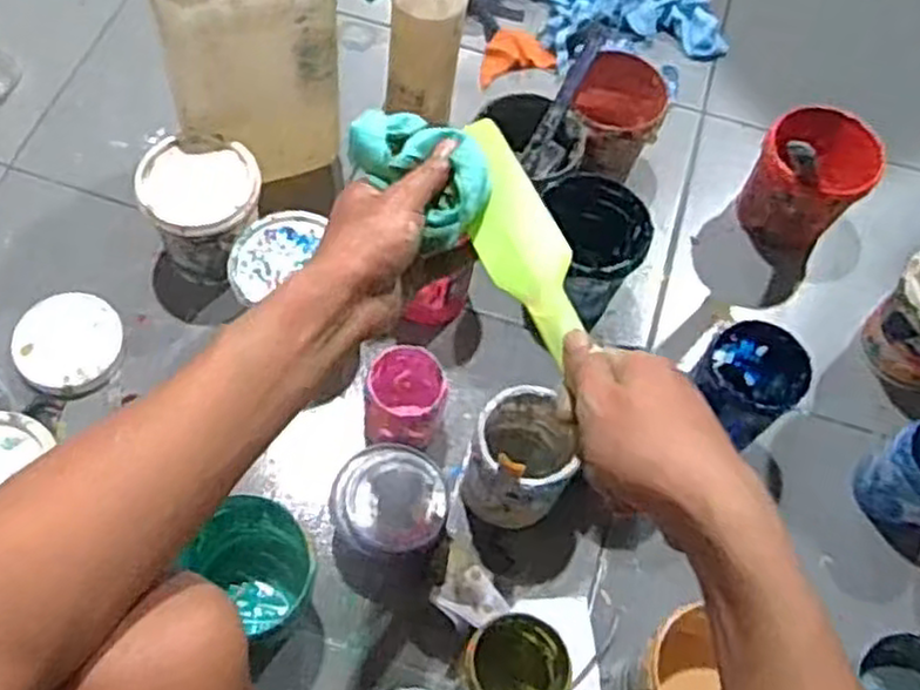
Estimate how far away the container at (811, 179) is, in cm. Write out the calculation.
Edge pixels: (747, 233), (860, 120)
Actual span ~ 19.2 cm
Apparent span = sqrt((860 - 747)**2 + (233 - 120)**2) = 160 px
Focal length ~ 840 px
Distance from the camera = focal length * actual span / apparent span = 840 * 19.2 / 160 = 100.8 cm
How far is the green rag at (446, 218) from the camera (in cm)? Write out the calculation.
Edge pixels: (364, 111), (470, 234)
Actual span ~ 9.9 cm
Apparent span = sqrt((470 - 364)**2 + (234 - 111)**2) = 162 px
Distance from the camera = focal length * actual span / apparent span = 840 * 9.9 / 162 = 51.3 cm
